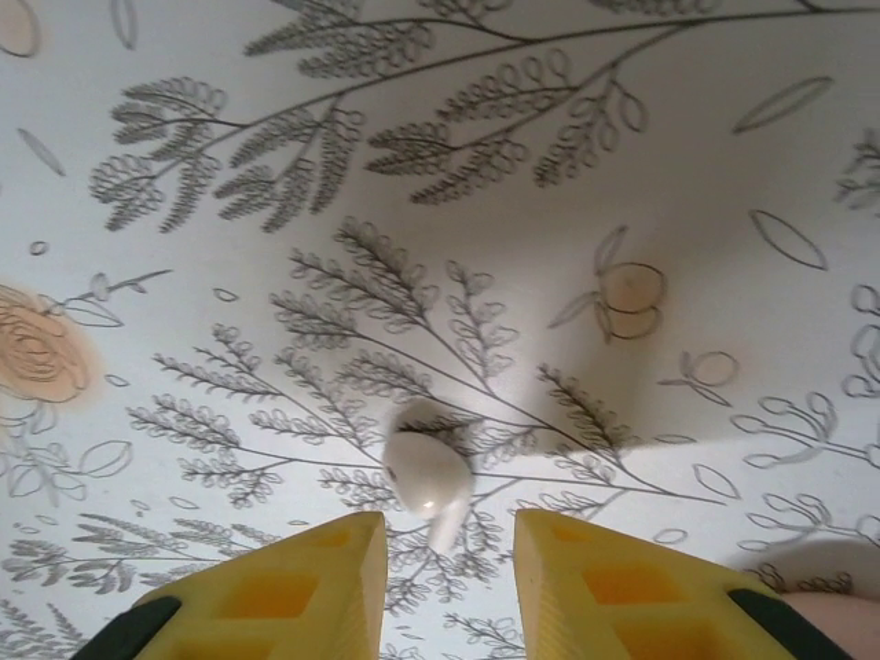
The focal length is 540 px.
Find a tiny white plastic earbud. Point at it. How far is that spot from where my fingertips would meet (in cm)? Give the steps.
Where the fingertips would meet: pixel (450, 534), depth ≈ 9.3 cm
Tiny white plastic earbud: pixel (432, 480), depth ≈ 10.3 cm
Forward = object depth − fingertip depth = 10.3 − 9.3 = 1.0 cm
Right of the fingertips ≈ -0.3 cm
Down from the fingertips ≈ -0.7 cm
Straight-line distance = √(forward² + right² + down²) = √(1.0² + (-0.3)² + (-0.7)²) = 1.3 cm
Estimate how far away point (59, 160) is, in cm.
8.7
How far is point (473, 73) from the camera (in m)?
0.07
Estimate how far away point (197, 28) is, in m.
0.07
